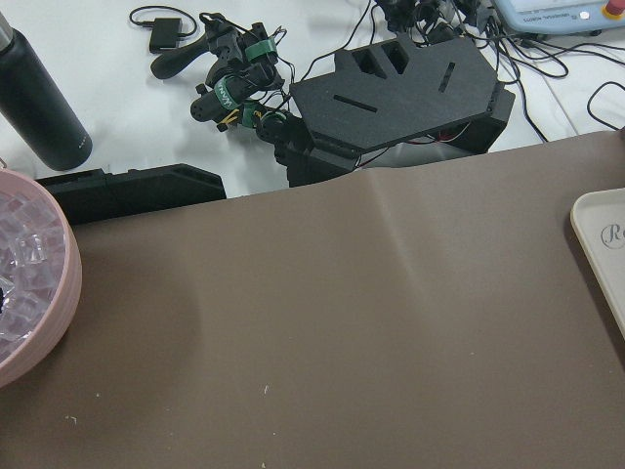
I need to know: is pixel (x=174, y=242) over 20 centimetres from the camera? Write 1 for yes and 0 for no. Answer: 1
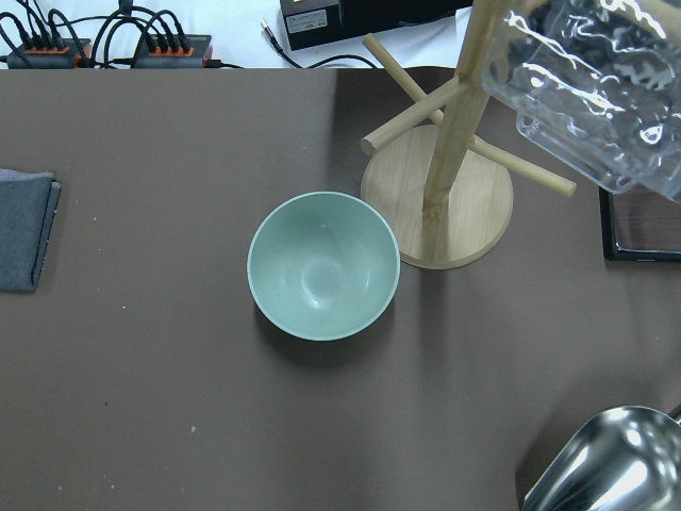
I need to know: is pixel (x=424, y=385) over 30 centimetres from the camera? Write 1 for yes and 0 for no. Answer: 1
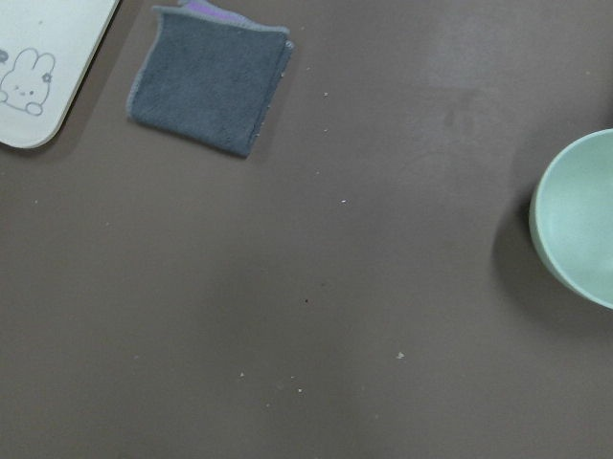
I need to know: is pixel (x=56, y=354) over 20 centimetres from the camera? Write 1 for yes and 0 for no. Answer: 1
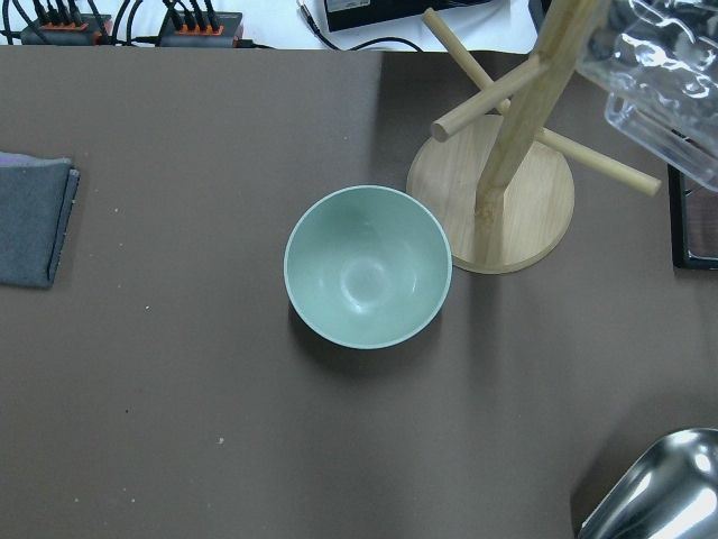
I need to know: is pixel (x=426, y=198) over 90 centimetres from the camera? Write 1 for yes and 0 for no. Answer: 0
